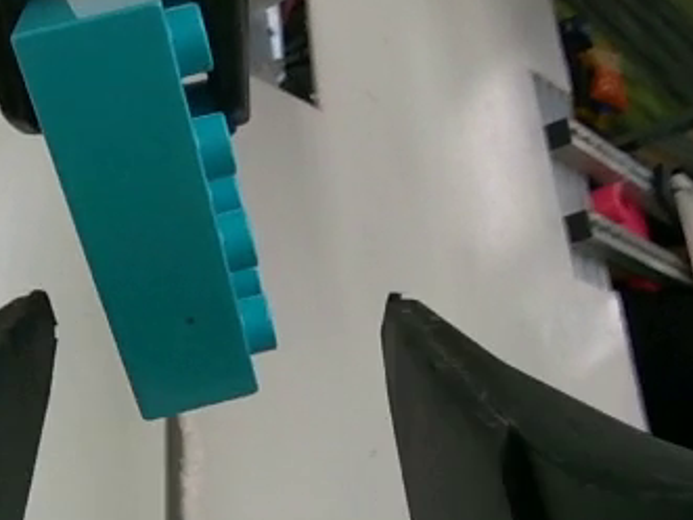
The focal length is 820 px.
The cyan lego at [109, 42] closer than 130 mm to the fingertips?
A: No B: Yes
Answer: B: Yes
